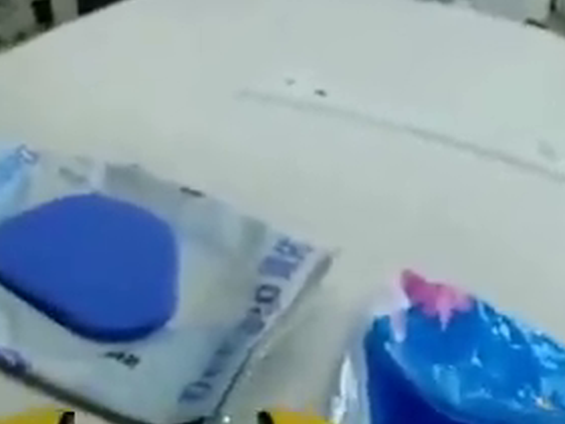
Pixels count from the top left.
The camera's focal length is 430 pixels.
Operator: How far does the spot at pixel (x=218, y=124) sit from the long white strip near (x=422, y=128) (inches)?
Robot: ~6.1 in
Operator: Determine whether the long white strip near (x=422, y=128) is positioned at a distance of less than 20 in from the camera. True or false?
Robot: true
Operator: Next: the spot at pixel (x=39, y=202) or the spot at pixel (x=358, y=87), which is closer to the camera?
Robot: the spot at pixel (x=39, y=202)
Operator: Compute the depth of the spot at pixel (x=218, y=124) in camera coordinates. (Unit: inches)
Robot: ~12.2 in
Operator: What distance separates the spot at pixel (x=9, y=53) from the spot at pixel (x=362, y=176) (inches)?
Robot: ~22.4 in
